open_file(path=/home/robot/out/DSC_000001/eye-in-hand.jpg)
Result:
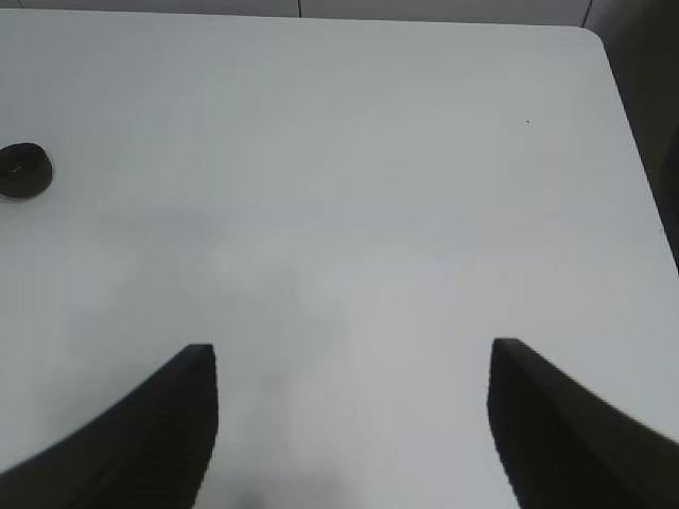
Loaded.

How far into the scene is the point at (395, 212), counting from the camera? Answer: The camera is 44.0 cm from the point at (395, 212).
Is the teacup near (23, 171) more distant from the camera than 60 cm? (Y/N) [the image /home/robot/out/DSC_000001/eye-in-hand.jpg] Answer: N
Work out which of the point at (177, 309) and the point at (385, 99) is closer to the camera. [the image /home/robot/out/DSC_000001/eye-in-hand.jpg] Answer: The point at (177, 309), by the look of it.
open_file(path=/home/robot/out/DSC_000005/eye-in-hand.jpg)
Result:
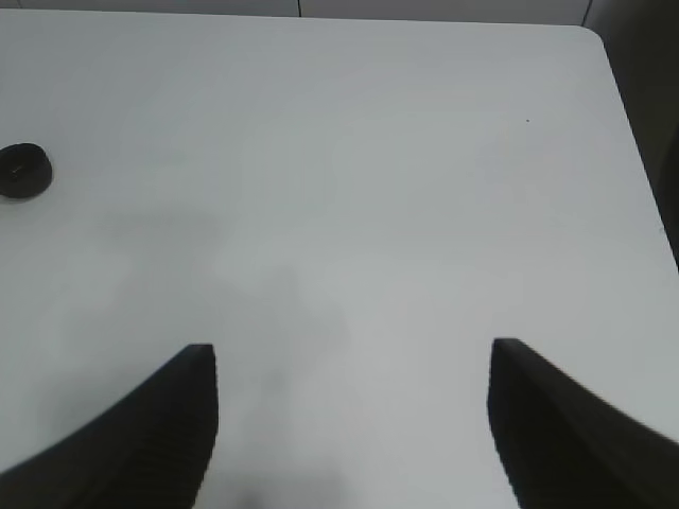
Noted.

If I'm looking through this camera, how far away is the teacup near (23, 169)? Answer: Around 42.8 cm.
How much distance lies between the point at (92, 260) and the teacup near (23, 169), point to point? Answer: Close to 10.1 cm.
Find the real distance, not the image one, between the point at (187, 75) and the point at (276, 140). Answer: approx 13.1 cm
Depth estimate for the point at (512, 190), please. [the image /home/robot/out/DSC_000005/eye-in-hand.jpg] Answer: I'd estimate 45.8 cm.
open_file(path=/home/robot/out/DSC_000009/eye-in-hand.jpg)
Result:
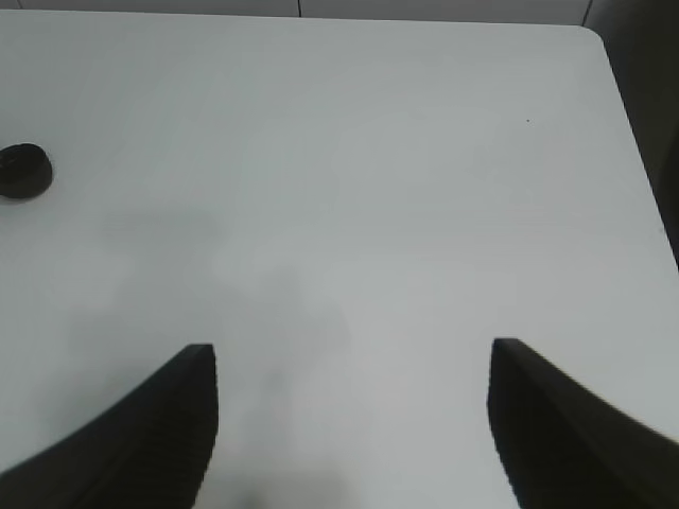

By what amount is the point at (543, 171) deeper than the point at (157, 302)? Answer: The point at (543, 171) is 8.9 cm farther back.
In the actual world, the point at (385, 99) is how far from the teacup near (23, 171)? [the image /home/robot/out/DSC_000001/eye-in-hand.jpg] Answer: Just about 32.4 cm.
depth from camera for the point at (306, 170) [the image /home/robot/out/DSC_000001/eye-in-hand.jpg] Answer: The point at (306, 170) sits about 46.6 cm away.
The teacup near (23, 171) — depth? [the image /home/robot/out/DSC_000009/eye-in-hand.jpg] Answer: Estimated at 42.7 cm.
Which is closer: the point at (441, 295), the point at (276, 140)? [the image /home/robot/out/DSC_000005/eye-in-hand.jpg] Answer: The point at (441, 295) is closest.
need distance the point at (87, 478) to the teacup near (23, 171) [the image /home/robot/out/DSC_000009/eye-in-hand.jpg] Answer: Somewhere around 42.9 cm.
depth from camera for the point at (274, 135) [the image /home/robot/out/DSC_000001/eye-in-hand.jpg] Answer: Roughly 49.0 cm.
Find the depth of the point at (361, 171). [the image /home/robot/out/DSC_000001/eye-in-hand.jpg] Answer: Roughly 46.7 cm from the viewpoint.
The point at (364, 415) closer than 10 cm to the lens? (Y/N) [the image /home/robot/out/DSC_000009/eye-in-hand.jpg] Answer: N
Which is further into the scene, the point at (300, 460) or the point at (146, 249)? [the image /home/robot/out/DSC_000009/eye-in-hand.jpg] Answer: The point at (146, 249), I'd say.
